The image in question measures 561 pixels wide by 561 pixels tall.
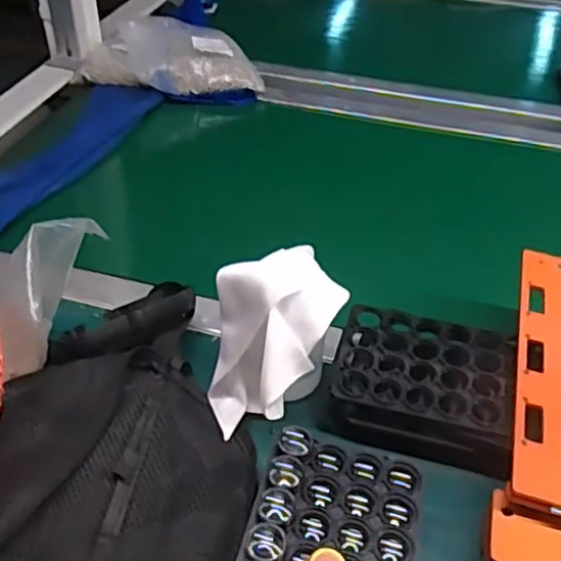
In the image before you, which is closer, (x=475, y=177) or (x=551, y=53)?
(x=475, y=177)

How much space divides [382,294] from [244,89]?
34.7 centimetres

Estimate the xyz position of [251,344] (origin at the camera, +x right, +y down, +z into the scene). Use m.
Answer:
(-0.021, 0.046, 0.461)

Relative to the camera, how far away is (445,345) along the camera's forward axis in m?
0.508

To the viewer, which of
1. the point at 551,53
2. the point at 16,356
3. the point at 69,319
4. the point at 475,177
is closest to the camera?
the point at 16,356

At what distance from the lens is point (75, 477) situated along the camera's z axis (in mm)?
428

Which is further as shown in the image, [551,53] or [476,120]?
[551,53]

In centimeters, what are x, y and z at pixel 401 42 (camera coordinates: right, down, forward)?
(24.6, -48.6, 132.6)

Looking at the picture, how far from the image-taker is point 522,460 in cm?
41.3

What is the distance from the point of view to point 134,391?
1.601 feet

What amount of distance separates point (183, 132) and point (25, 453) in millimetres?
580

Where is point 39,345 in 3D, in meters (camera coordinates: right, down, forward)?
(-0.182, 0.049, 0.478)

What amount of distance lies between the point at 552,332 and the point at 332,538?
24.0cm

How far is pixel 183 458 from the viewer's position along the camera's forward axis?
456 millimetres

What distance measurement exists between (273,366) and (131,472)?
123mm

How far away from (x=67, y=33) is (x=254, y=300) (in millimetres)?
709

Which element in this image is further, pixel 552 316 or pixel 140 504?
pixel 552 316

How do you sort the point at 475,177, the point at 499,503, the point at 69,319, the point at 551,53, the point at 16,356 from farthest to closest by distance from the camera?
the point at 551,53 > the point at 475,177 > the point at 69,319 > the point at 16,356 > the point at 499,503

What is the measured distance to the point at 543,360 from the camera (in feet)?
1.555

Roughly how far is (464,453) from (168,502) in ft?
0.703

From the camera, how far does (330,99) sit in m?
0.888

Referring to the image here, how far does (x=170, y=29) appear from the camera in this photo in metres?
0.964

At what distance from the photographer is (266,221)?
3.110 feet
